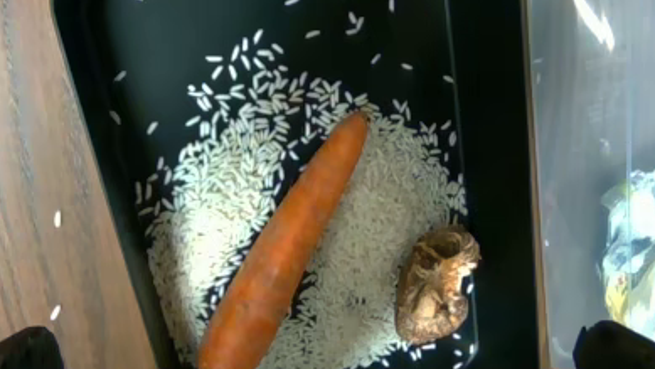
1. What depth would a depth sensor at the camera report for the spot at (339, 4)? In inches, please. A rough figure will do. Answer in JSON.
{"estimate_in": 10}
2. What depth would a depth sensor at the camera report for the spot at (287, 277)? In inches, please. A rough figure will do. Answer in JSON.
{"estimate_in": 9}
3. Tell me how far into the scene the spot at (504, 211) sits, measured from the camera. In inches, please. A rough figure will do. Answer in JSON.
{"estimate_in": 11}
